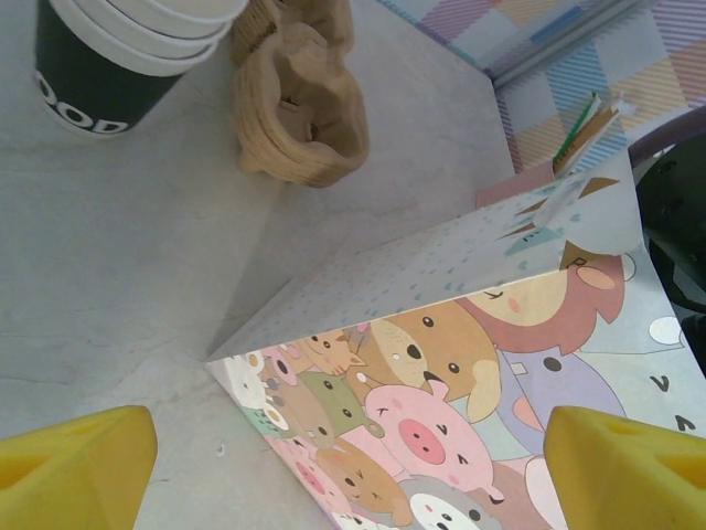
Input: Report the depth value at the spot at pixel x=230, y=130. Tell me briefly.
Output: The distance between the lens and the spot at pixel x=230, y=130 is 37.2 cm.
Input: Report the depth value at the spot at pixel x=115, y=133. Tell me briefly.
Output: The distance between the lens and the spot at pixel x=115, y=133 is 29.0 cm.
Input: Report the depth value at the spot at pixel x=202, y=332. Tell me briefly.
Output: The distance between the lens and the spot at pixel x=202, y=332 is 30.7 cm.
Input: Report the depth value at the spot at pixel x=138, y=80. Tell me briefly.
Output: The distance between the lens and the spot at pixel x=138, y=80 is 23.1 cm.
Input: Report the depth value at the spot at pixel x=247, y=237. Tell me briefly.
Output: The distance between the lens and the spot at pixel x=247, y=237 is 35.5 cm.
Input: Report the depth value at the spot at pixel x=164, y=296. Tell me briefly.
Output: The distance between the lens and the spot at pixel x=164, y=296 is 29.6 cm.
